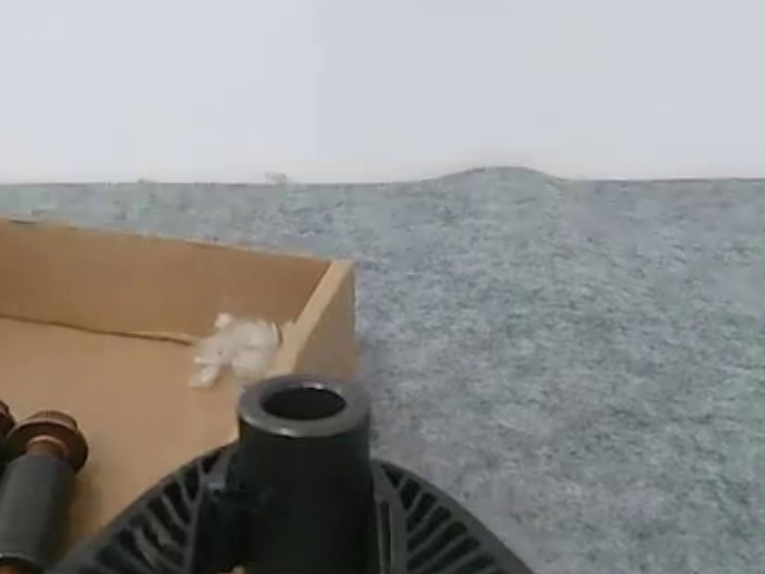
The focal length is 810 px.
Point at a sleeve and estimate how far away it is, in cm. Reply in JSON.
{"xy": [303, 528], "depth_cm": 11.0}
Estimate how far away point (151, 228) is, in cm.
37.0
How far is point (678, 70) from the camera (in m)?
0.401
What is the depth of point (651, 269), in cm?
33.0
